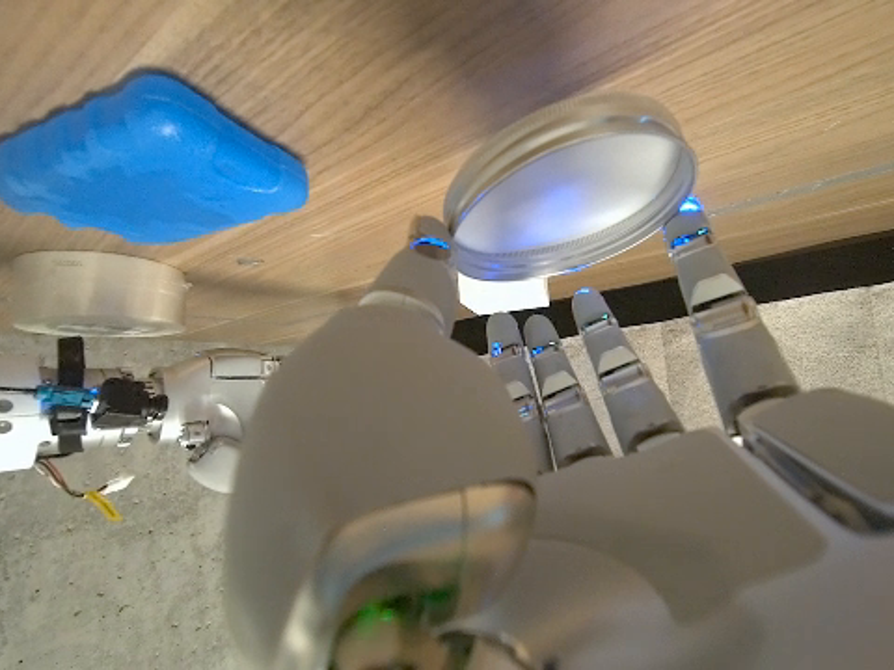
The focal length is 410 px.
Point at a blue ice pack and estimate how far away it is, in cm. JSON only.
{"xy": [142, 159], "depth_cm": 17.6}
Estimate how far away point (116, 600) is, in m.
0.66
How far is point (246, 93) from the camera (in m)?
0.18
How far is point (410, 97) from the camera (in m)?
0.19
